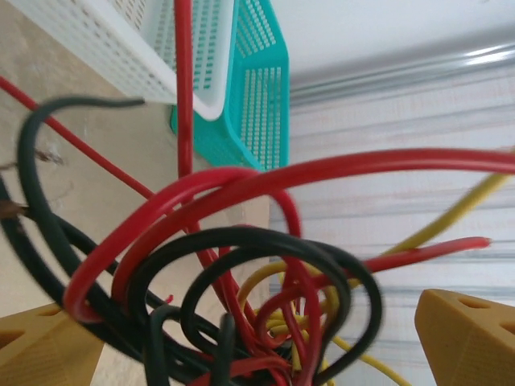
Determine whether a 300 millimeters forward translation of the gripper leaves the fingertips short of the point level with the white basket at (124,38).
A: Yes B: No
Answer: B
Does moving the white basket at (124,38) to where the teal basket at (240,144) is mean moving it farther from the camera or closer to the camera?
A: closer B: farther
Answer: B
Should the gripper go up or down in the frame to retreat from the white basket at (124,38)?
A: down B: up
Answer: A
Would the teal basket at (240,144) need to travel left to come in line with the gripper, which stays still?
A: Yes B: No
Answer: B
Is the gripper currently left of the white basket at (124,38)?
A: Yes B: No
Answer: B
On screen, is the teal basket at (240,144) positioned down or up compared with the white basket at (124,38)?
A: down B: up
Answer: A
